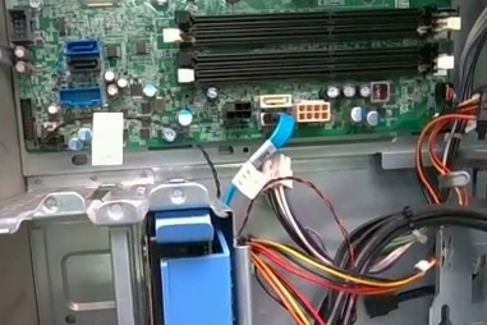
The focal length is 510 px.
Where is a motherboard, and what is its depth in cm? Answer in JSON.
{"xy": [201, 23], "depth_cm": 27.0}
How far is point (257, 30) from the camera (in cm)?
27.4
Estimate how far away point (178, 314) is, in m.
0.151
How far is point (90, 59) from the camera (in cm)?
26.9
